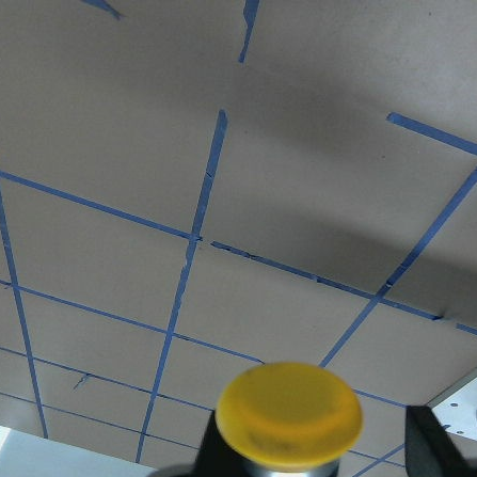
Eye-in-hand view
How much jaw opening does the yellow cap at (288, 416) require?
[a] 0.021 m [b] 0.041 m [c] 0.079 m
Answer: b
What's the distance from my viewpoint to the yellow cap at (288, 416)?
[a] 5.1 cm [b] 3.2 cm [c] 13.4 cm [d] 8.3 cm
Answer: c
